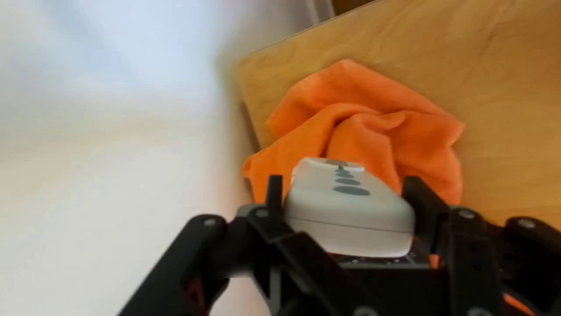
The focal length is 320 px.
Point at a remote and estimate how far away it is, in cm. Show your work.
Position in the image: (350, 214)
Opposite edges: (286, 198), (414, 220)
Size in pixels = sqrt((414 - 286)**2 + (220 - 198)**2) = 130 px
Real size ~ 5.7 cm
Depth = focal length * real size / size in pixels = 320 * 5.7 / 130 = 14.0 cm
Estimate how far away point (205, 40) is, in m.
0.518
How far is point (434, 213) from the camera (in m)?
0.129
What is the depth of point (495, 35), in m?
0.329
